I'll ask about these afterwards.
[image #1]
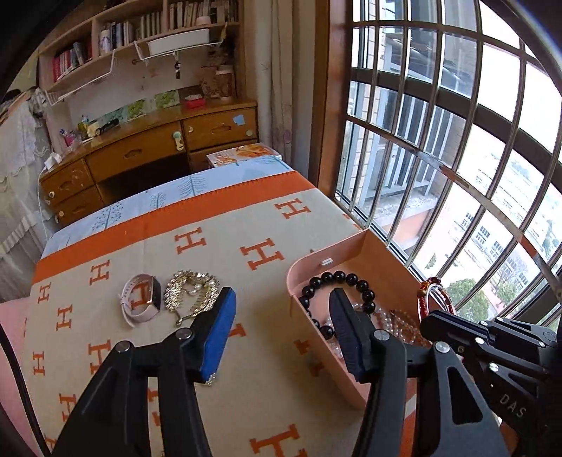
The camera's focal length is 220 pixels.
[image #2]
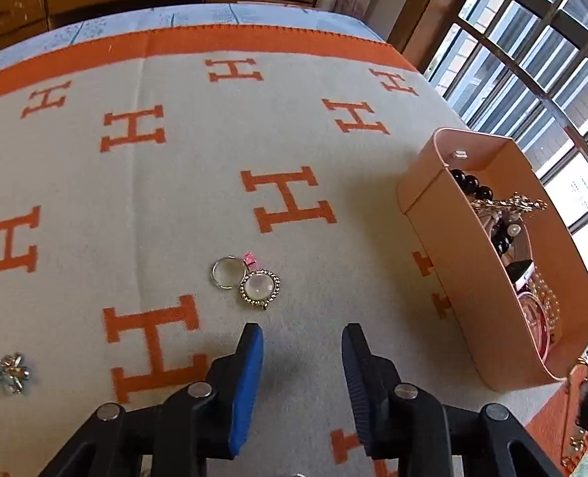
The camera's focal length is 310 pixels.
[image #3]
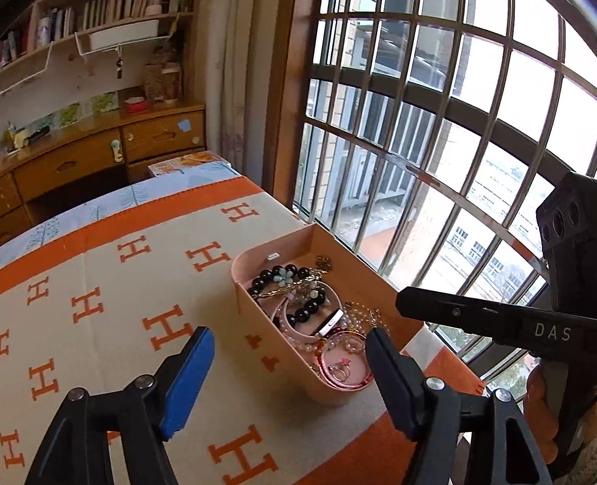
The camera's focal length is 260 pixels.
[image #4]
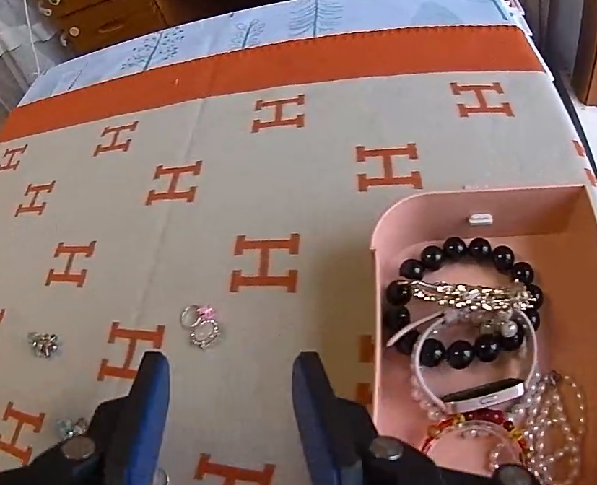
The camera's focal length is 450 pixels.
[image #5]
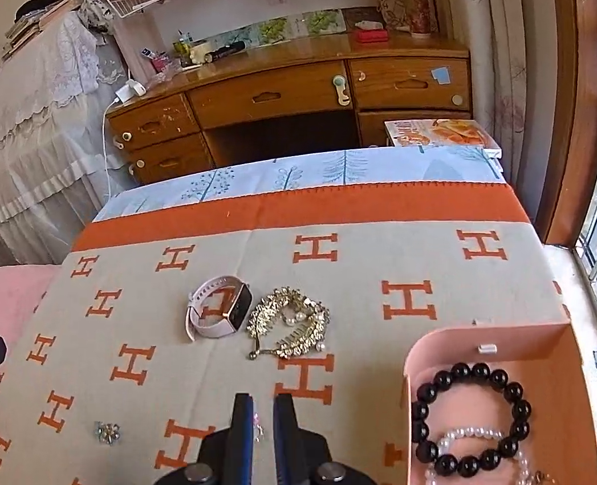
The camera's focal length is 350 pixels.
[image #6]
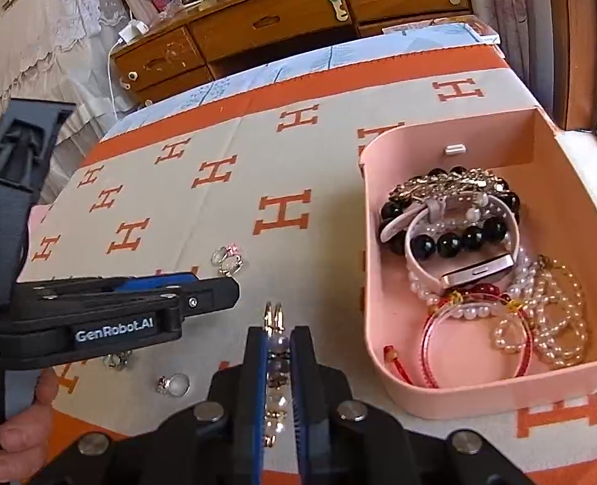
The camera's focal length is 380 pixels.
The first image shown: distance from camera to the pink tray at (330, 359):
16cm
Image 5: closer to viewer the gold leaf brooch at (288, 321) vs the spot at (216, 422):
the spot at (216, 422)
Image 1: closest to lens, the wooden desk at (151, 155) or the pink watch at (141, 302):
the pink watch
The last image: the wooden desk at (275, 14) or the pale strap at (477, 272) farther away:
the wooden desk
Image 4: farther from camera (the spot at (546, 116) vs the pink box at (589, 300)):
the spot at (546, 116)
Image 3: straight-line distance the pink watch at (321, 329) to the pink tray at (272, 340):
5cm
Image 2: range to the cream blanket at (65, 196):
14cm
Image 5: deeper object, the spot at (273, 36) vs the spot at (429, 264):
the spot at (273, 36)
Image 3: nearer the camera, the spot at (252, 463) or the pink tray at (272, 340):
the spot at (252, 463)
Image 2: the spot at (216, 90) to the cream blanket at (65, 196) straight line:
14cm
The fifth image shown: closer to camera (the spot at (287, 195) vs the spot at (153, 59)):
the spot at (287, 195)
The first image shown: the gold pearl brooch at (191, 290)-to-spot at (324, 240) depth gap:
6cm
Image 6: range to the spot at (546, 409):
14cm
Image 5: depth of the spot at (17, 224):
134cm
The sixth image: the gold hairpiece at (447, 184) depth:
20cm
